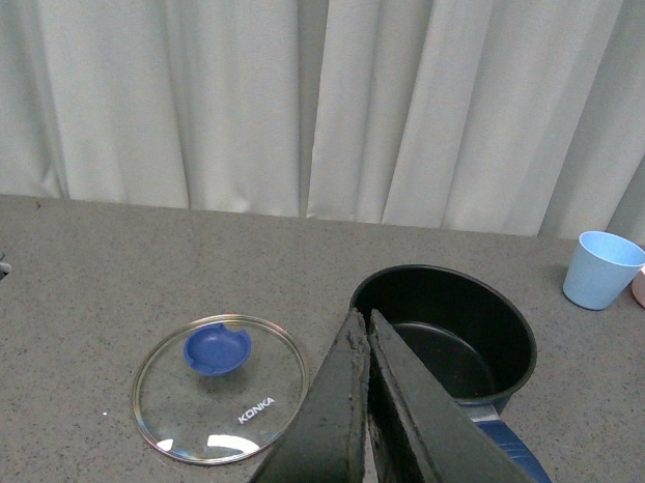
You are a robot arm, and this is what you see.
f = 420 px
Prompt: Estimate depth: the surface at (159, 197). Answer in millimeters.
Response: 685 millimeters

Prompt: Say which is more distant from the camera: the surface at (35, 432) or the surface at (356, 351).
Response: The surface at (35, 432)

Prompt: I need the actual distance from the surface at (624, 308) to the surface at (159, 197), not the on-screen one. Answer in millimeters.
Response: 713 millimeters

